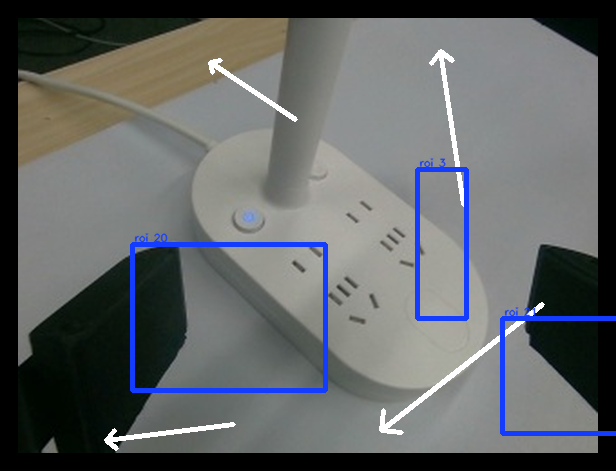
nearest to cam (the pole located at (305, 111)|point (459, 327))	the pole located at (305, 111)
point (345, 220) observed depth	0.213 metres
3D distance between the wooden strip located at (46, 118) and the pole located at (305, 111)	0.219 metres
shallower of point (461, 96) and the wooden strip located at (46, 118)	the wooden strip located at (46, 118)
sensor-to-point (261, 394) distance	0.189 metres
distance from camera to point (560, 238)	0.280 metres
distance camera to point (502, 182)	0.300 metres
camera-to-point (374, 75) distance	0.340 metres
